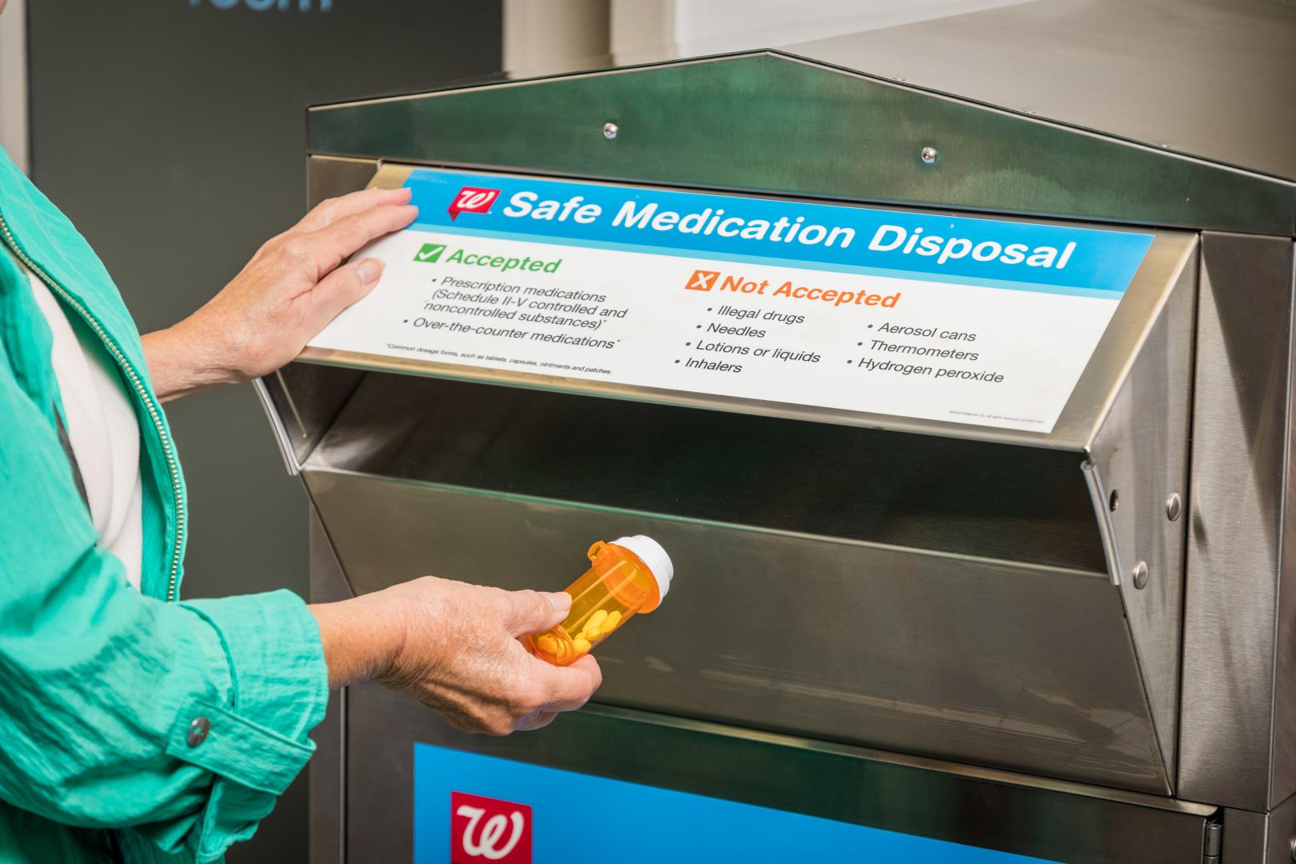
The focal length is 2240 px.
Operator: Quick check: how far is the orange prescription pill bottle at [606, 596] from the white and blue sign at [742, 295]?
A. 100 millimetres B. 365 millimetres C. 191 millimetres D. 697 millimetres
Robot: C
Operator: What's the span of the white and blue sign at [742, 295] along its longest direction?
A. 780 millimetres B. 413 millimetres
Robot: B
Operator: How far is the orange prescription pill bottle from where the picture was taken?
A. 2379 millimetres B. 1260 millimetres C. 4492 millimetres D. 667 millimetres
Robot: B
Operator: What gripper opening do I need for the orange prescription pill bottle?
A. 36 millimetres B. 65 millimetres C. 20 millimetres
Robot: A
